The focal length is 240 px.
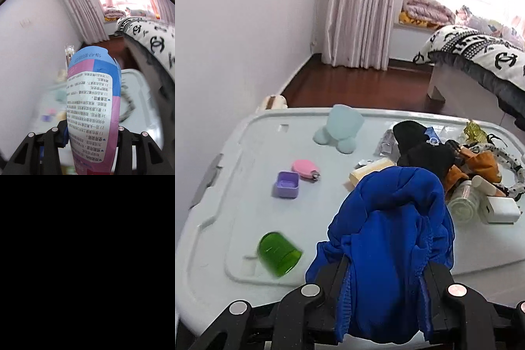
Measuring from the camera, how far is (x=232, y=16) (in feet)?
1.852

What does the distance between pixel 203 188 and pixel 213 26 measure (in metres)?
0.494

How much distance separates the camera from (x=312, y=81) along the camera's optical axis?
1724mm

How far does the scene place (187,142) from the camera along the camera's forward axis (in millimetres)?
507

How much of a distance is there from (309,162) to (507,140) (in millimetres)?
467

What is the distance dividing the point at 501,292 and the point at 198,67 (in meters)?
0.758

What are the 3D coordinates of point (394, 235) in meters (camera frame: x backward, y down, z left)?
(-0.103, 0.027, -0.019)

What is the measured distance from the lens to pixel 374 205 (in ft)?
0.373

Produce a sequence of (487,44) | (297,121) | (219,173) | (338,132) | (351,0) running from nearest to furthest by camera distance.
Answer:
(219,173), (338,132), (297,121), (487,44), (351,0)

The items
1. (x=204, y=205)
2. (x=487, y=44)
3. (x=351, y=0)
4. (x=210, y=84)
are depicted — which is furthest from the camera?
(x=351, y=0)

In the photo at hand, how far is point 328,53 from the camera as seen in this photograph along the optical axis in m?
1.891

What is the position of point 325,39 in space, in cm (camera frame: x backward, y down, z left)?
(-180.9, -115.1, 24.5)

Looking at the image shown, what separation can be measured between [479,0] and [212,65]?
9.389 ft

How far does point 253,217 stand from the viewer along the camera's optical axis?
288 mm

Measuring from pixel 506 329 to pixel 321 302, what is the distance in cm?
6.3

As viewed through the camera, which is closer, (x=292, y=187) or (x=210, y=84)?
(x=292, y=187)

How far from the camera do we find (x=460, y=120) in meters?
0.517

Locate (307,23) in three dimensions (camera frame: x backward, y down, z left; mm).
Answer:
(-1525, -1127, 357)

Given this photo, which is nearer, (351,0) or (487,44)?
(487,44)

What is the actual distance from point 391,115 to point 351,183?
22.6 cm

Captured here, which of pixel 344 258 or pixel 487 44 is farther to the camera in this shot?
pixel 487 44

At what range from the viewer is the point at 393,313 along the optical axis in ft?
0.280

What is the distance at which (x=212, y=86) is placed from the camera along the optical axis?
0.582 meters
